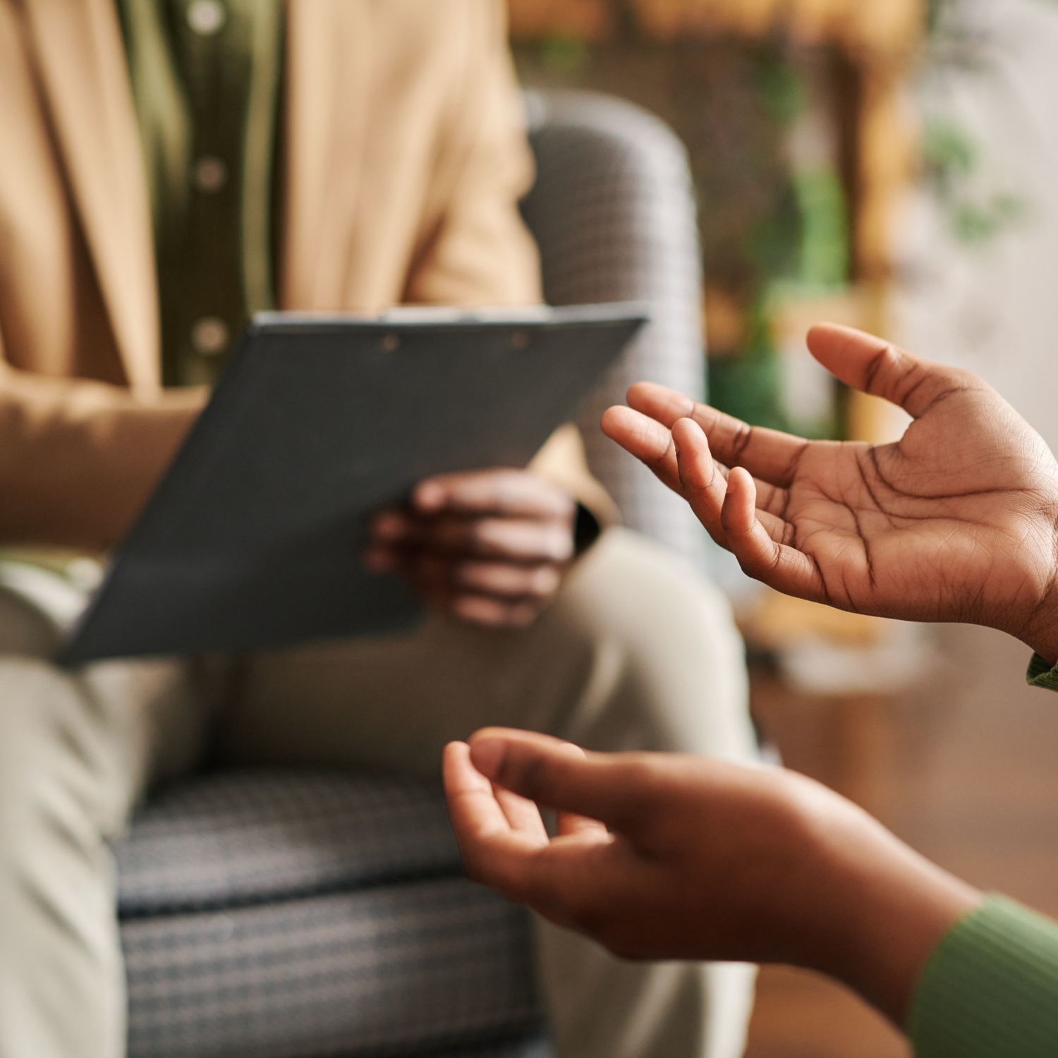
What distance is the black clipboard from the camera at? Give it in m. 0.867
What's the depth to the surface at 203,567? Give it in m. 0.908
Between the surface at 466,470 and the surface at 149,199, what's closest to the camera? surface at 466,470
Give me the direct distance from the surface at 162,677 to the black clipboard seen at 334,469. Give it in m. 0.224
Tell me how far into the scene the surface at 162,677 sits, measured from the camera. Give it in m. 1.014
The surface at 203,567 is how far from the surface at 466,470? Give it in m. 0.152
